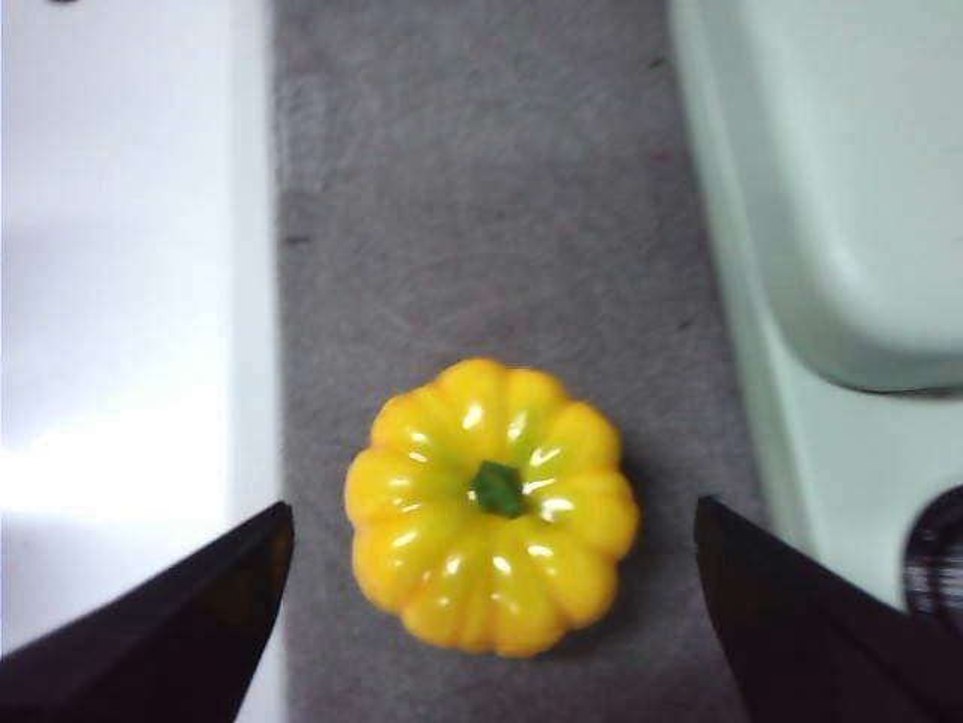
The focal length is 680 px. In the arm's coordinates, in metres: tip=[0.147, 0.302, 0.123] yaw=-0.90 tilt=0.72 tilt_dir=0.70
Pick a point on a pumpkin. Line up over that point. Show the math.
Pumpkin: at (492, 505)
Going straight down, the gripper lands at: (499, 538)
Offset right in the picture ≈ -0.002 m
Offset up in the picture ≈ 0.008 m
Picture right, in the arm's axes = (cos(yaw), sin(yaw)) = (cos(-0.90), sin(-0.90)) = (0.622, -0.783)
Picture up, in the arm's axes = (-sin(yaw), cos(yaw)) = (0.783, 0.622)
Move = offset right · picture right + offset up · picture up = -0.002 · (0.622, -0.783) + 0.008 · (0.783, 0.622) = (0.005, 0.007) m
Goal = tip + move = (0.147, 0.302) + (0.005, 0.007) = (0.152, 0.309) m
Length of the move = √(0.005² + 0.007²) = 0.009 m
Lined up already (within 0.02 m)? 0.009 < 0.02, so yes
